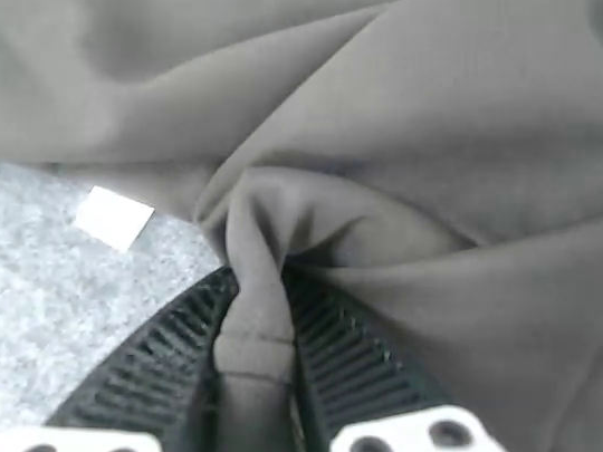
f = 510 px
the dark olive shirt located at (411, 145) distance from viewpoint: 119mm
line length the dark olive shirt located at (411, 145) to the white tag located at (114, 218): 73mm
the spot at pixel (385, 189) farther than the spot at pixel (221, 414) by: 26mm
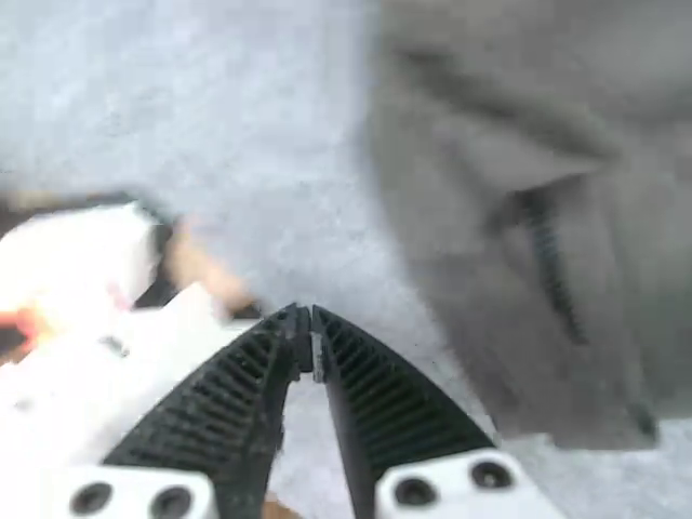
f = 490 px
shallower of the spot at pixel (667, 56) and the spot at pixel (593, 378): the spot at pixel (667, 56)
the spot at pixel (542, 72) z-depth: 102mm
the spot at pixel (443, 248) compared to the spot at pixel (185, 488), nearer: the spot at pixel (185, 488)
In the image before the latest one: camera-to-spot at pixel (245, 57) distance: 113mm
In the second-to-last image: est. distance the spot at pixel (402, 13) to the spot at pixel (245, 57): 37mm
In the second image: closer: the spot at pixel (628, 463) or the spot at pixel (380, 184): the spot at pixel (380, 184)
